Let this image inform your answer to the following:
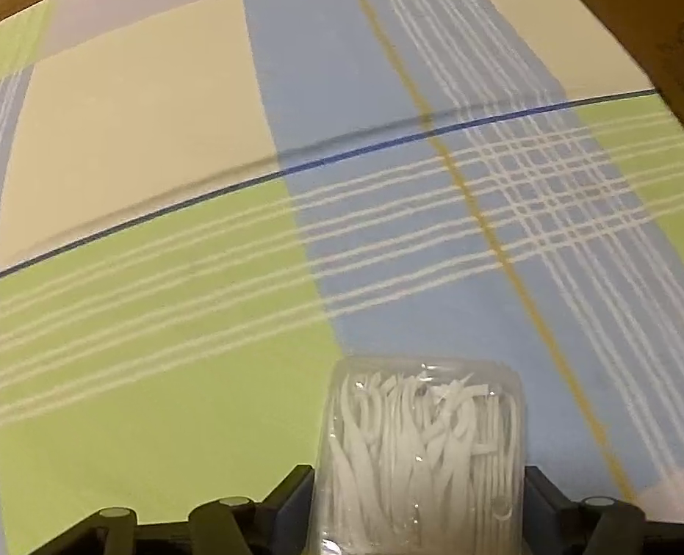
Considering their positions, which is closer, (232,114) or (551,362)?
(551,362)

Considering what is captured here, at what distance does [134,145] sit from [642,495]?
0.864 feet

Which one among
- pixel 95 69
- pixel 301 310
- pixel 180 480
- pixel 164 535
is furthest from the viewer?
pixel 95 69

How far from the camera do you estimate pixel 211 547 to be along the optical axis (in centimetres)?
8.1

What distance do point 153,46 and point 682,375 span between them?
320mm

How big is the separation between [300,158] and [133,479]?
5.77 inches

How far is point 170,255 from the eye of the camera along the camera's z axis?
0.711ft

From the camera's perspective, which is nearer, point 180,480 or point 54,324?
point 180,480

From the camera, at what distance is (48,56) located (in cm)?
30.9

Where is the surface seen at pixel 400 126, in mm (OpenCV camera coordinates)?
(25, -69, 243)

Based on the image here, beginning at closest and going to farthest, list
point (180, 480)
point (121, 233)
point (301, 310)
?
point (180, 480), point (301, 310), point (121, 233)

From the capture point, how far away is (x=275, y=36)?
0.29m

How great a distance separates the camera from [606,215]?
212 mm

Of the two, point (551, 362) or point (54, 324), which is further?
point (54, 324)

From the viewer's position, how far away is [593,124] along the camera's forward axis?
241mm

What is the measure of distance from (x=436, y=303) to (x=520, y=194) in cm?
6.5

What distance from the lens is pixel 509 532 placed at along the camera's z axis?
0.12 metres

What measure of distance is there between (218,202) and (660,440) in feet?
0.64

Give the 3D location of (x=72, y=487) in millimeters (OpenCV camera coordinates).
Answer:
(-99, 71, 170)

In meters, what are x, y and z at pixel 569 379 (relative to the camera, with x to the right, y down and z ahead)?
(0.078, 0.035, 0.175)

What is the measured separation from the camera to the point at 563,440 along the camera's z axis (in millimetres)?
164

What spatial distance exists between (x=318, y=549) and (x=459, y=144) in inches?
7.05

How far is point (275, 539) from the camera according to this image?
103mm
